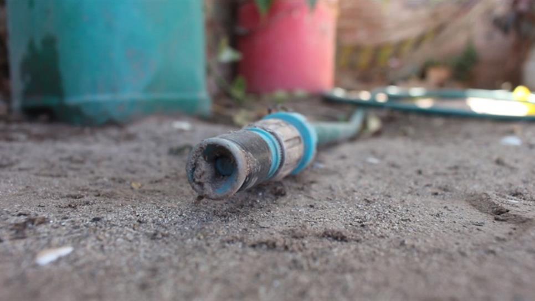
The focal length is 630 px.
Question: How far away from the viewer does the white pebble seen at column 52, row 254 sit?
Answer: Approximately 258 mm.

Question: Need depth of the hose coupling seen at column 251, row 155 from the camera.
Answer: Approximately 291 mm.

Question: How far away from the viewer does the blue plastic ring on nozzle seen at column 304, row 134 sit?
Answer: Approximately 358 mm.

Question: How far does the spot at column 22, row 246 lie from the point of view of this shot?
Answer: Approximately 265 mm.

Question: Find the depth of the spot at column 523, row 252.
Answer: Approximately 263 mm.

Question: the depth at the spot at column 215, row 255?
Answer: Approximately 263 mm.

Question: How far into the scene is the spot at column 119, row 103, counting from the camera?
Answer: Approximately 524 mm.

